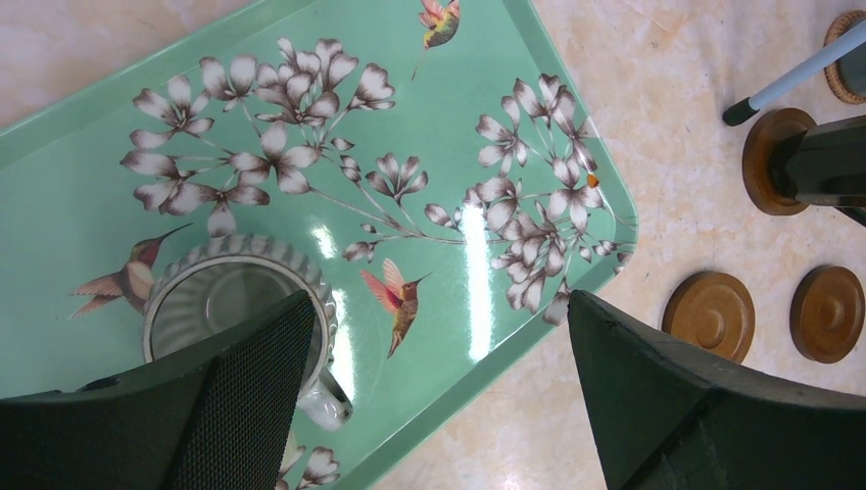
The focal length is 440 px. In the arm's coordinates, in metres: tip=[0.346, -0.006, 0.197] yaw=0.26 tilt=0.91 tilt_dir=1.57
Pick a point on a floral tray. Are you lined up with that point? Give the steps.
Floral tray: at (272, 132)
Going straight down, the gripper lands at: (364, 271)
Error right in the image: about -0.062 m
Error up in the image: about 0.093 m
Image right, in the arm's axes = (cos(yaw), sin(yaw)) = (cos(0.26), sin(0.26)) = (0.966, 0.257)
Image up, in the arm's axes = (-sin(yaw), cos(yaw)) = (-0.257, 0.966)
Move = error right * image right + error up * image up = -0.062 * (0.966, 0.257) + 0.093 * (-0.257, 0.966) = (-0.084, 0.074) m
Target = tip + move = (0.346, -0.006) + (-0.084, 0.074) = (0.262, 0.068) m
Length of the move = sqrt((-0.084)^2 + 0.074^2) = 0.112 m
Lined up (within 0.02 m)? 0.112 >= 0.02, so no
